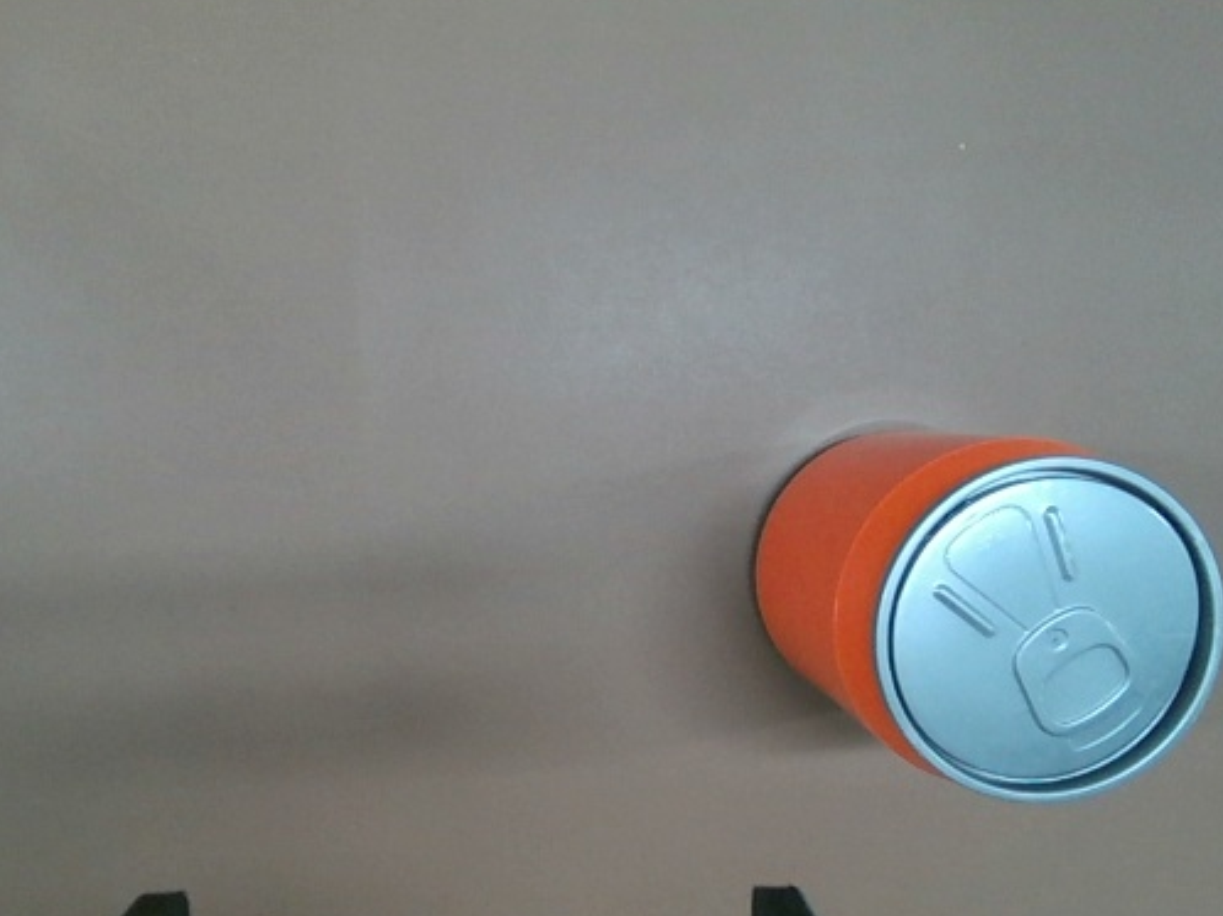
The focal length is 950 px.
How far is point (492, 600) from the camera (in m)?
0.644
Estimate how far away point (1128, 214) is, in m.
0.608
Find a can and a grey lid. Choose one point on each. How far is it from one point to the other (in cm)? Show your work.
Can: pixel (1003, 600), depth ≈ 43.9 cm
Grey lid: pixel (1052, 602), depth ≈ 43.8 cm
Gap across the image ≈ 2.3 cm
Depth gap = 43.9 - 43.8 = 0.1 cm
Distance = √(gap across the image² + depth gap²) = √(2.3² + 0.1²) = 2.3 cm
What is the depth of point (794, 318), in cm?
61.8
